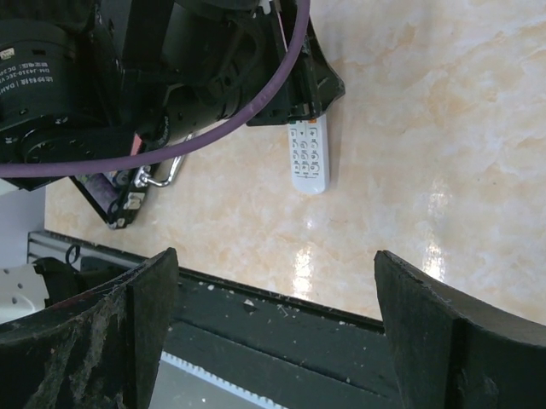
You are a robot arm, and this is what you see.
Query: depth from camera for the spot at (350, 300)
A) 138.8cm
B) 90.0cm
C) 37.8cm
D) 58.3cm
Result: C)
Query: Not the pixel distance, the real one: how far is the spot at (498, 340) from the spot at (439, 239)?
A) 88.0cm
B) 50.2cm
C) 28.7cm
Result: C)
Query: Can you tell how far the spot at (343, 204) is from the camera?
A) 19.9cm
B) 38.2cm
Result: B)
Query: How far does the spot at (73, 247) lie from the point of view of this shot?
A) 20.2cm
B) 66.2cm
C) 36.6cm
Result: B)
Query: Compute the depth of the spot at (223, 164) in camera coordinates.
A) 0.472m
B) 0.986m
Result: A)
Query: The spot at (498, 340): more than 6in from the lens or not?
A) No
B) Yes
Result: A)
